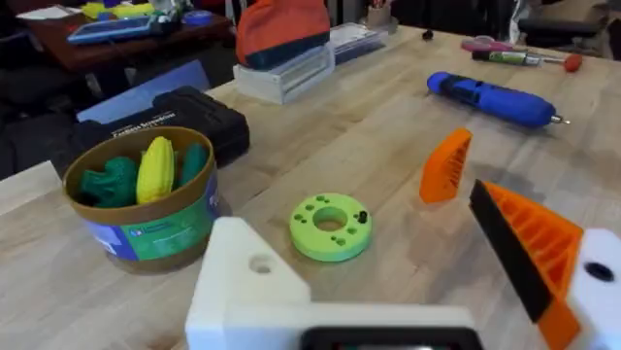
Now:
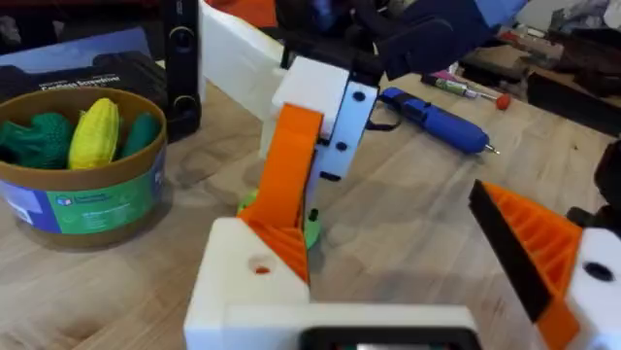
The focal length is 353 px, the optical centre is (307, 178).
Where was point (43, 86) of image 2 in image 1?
[114, 133]
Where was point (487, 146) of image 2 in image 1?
[553, 117]
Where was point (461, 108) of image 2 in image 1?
[520, 80]
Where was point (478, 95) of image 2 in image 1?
[541, 61]
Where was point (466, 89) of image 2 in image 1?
[525, 57]
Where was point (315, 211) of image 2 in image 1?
[364, 213]
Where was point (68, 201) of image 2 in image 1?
[139, 232]
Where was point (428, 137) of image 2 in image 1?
[485, 118]
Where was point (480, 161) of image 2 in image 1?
[549, 135]
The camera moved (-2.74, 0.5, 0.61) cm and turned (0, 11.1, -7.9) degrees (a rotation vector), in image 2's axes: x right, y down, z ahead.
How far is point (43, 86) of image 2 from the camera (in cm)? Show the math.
In image 1: (114, 133)
Lens distortion: small
Without the rotation = (114, 133) rotated by (0, -11.1, 7.9) degrees = (23, 92)
Parallax in x = 23 − 43 = -20 px
Pixels from centre = 23 − 307 = -284 px
Depth = (focal length × move right − pixels from centre × move ahead) / parallax = (353 × (-2.74) − (-284) × 0.61) / (-20) = (-967.22 − (-173.24)) / (-20) = -793.98 / (-20) = 39.7 cm
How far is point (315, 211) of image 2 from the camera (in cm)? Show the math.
In image 1: (364, 213)
Lens distortion: small
Without the rotation = (364, 213) rotated by (0, -11.1, 7.9) degrees = (290, 215)
Parallax in x = 290 − 315 = -25 px
Pixels from centre = 290 − 307 = -17 px
Depth = (focal length × move right − pixels from centre × move ahead) / parallax = (353 × (-2.74) − (-17) × 0.61) / (-25) = (-967.22 − (-10.37)) / (-25) = -956.85 / (-25) = 38.3 cm
